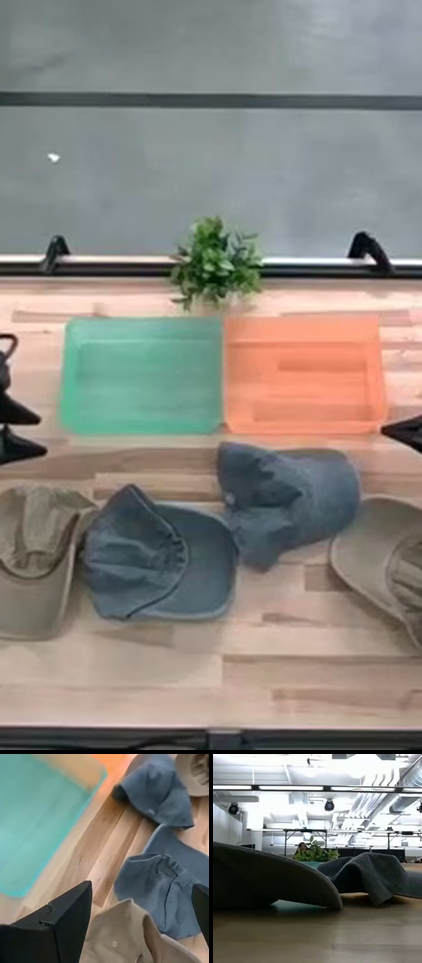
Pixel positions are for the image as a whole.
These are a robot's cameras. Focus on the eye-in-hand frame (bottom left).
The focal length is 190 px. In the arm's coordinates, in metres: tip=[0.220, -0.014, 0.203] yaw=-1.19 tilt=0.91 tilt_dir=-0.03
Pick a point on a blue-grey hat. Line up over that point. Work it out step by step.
Blue-grey hat: at (168, 885)
Spot straight below the gripper: (73, 929)
Gap right in the picture ~ 0.165 m
Gap up in the picture ~ 0.090 m
Picture right, in the arm's axes = (cos(yaw), sin(yaw)) = (cos(-1.19), sin(-1.19)) = (0.372, -0.928)
Picture up, in the arm's axes = (-sin(yaw), cos(yaw)) = (0.928, 0.372)
Move = gap right * picture right + gap up * picture up = 0.165 * (0.372, -0.928) + 0.090 * (0.928, 0.372) = (0.145, -0.120) m
New position = tip + move = (0.220, -0.014) + (0.145, -0.120) = (0.365, -0.134) m
Length of the move = sqrt(0.145**2 + (-0.120)**2) = 0.188 m
Already lined up (within 0.02 m)? 0.188 >= 0.02, so no
